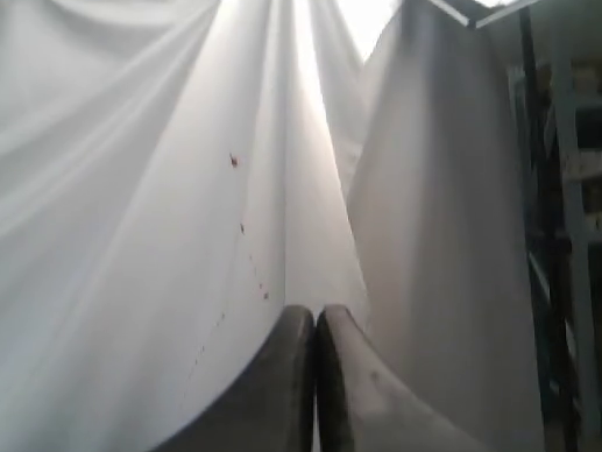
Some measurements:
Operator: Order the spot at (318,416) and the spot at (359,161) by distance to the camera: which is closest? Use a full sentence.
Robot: Of the spot at (359,161) and the spot at (318,416), the one nearer the lens is the spot at (318,416).
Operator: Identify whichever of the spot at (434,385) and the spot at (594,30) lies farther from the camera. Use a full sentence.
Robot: Of the spot at (434,385) and the spot at (594,30), the one farther from the camera is the spot at (594,30).
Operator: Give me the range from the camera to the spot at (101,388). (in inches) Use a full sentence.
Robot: The distance between the camera and the spot at (101,388) comes out to 34.9 in.
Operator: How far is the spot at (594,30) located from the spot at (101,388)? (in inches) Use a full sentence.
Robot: The segment joining the spot at (594,30) and the spot at (101,388) has a length of 99.1 in.
